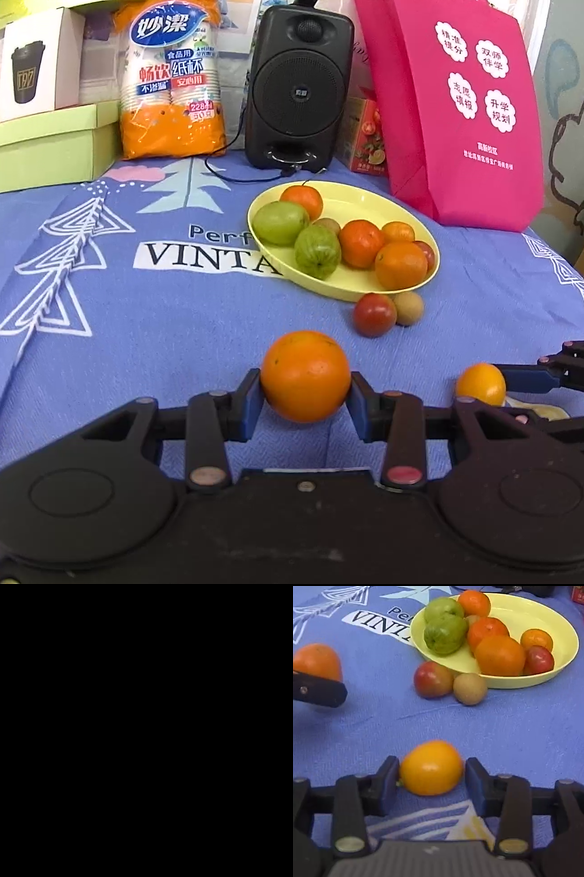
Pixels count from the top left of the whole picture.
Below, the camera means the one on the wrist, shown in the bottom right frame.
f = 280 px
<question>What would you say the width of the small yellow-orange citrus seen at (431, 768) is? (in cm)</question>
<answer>The small yellow-orange citrus seen at (431, 768): about 3.1 cm.</answer>
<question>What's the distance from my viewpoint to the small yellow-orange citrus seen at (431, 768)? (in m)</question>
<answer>The small yellow-orange citrus seen at (431, 768) sits about 0.127 m away.</answer>
